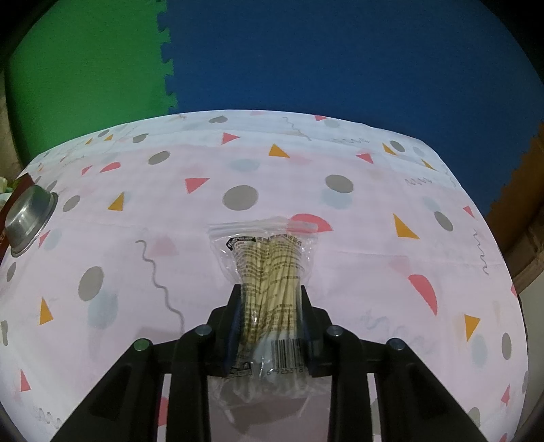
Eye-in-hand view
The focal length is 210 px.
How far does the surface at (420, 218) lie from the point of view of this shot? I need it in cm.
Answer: About 18.2 cm from the camera.
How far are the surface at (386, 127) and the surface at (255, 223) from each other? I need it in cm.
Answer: About 36.0 cm, straight-line.
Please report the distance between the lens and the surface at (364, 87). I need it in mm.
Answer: I'd estimate 278 mm.
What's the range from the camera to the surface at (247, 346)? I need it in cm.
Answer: About 8.8 cm from the camera.
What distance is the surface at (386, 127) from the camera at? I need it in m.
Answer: 0.327 m, roughly.
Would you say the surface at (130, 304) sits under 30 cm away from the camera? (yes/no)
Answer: Yes.
